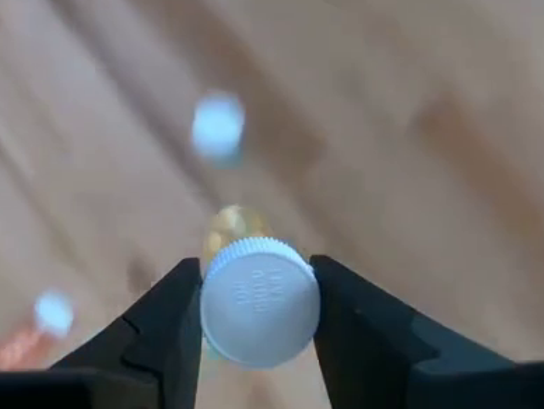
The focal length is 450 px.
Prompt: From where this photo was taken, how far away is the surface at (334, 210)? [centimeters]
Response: 29.9

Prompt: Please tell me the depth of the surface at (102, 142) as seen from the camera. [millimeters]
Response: 300

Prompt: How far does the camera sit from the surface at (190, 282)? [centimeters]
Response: 8.9

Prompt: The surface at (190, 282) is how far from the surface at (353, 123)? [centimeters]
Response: 23.3

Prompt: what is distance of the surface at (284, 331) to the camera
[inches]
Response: 3.7

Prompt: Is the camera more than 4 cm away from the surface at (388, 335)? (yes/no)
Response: Yes.

